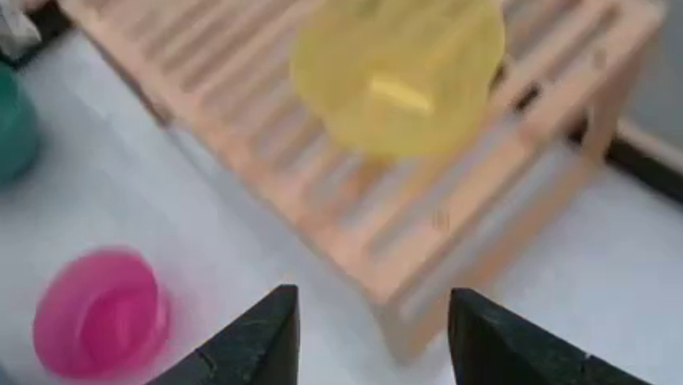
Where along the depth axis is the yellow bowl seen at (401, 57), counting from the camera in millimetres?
318

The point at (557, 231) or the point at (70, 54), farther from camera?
point at (70, 54)

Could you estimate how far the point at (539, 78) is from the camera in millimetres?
323

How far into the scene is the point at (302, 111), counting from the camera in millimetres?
356

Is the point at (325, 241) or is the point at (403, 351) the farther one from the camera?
point at (403, 351)

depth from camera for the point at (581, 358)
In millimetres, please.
72

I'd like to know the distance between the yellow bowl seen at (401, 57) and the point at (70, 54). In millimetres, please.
579

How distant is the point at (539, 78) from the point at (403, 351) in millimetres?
227

